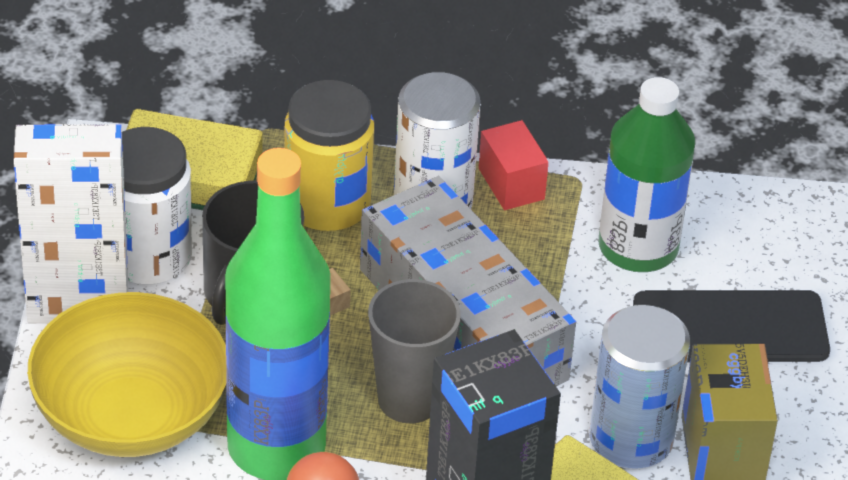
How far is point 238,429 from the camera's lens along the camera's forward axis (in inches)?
85.62

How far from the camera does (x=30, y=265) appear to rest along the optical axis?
2.252 metres

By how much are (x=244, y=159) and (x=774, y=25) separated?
5.489 ft

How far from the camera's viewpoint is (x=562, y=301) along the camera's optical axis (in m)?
2.343

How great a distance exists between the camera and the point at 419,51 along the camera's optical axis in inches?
151.93

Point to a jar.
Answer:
(156, 204)

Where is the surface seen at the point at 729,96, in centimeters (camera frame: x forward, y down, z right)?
(382.3, -19.0, 40.4)

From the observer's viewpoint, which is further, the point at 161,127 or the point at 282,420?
the point at 161,127

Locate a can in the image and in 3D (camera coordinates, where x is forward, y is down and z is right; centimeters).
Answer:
[437, 133], at (230.9, -8.5, 1.1)

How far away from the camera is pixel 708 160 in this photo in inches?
147.13

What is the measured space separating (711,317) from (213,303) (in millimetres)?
402

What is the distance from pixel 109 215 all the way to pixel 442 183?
0.281 metres

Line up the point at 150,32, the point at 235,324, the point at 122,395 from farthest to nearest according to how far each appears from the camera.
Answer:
the point at 150,32
the point at 122,395
the point at 235,324

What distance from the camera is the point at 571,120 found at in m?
3.778

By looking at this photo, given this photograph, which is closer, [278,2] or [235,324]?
[235,324]

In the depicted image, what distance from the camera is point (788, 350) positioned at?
2305 millimetres

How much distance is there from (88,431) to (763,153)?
170.4 cm

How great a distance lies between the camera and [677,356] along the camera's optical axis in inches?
84.40

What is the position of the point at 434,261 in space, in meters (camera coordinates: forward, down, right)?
(2.269, 0.017, 0.008)
